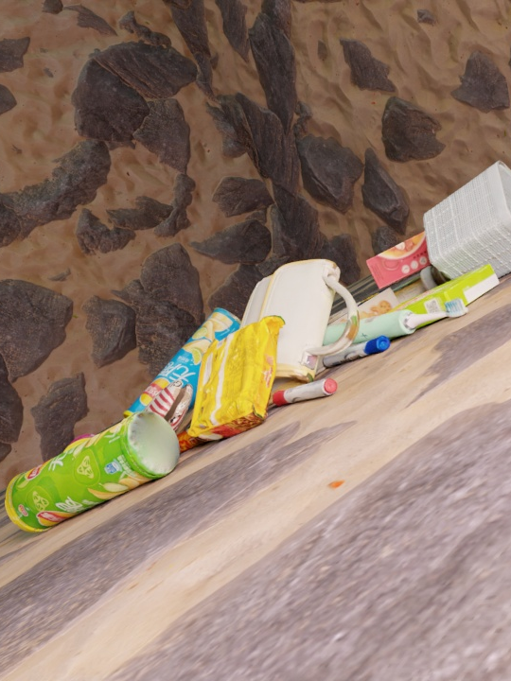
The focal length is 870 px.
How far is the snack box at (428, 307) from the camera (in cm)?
95.7
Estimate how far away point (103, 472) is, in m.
0.89
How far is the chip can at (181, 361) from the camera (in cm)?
126.0
